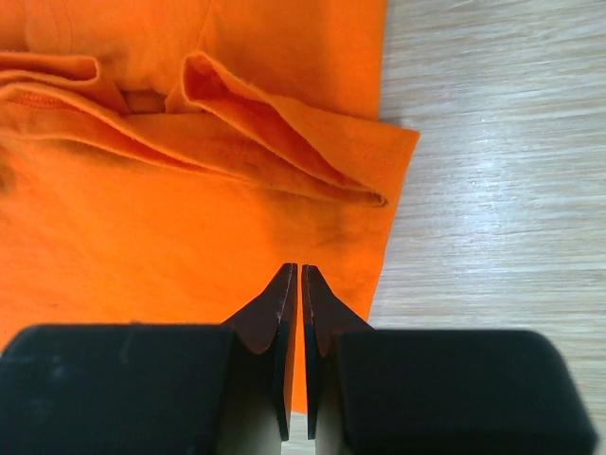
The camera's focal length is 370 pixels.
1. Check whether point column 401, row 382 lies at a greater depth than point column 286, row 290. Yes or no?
no
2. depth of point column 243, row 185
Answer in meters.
0.161 metres
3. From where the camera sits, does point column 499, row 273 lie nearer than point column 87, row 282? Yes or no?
yes
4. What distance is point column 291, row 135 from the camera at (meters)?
0.146 metres
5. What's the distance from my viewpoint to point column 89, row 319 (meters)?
0.215 metres
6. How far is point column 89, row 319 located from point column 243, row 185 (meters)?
0.135 metres
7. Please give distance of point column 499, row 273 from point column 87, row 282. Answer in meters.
0.217 metres
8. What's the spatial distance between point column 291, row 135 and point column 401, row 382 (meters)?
0.125 metres
